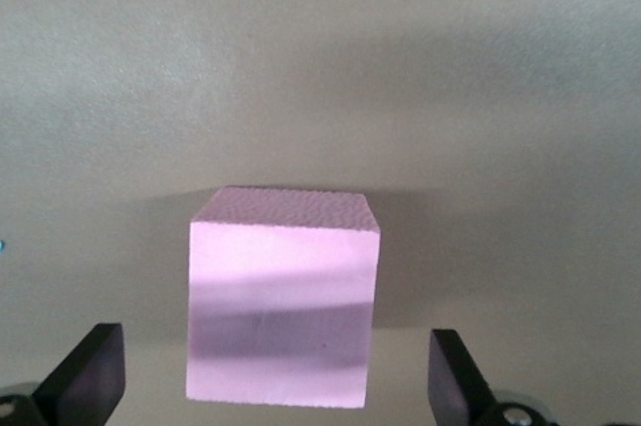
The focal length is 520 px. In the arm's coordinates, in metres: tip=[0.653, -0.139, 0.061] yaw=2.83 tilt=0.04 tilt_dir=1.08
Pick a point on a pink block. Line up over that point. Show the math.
Pink block: pixel (283, 260)
Where the gripper would land: (278, 345)
Offset right in the picture ≈ 0.002 m
Offset up in the picture ≈ 0.029 m
Picture right, in the arm's axes = (cos(yaw), sin(yaw)) = (cos(2.83), sin(2.83)) = (-0.952, 0.307)
Picture up, in the arm's axes = (-sin(yaw), cos(yaw)) = (-0.307, -0.952)
Move = offset right × picture right + offset up × picture up = 0.002 × (-0.952, 0.307) + 0.029 × (-0.307, -0.952) = (-0.011, -0.027) m
New position = tip + move = (0.653, -0.139) + (-0.011, -0.027) = (0.642, -0.166) m
Distance to move = √((-0.011)² + (-0.027)²) = 0.029 m
Lined up before the move (within 0.02 m)? 0.029 ≥ 0.02, so no
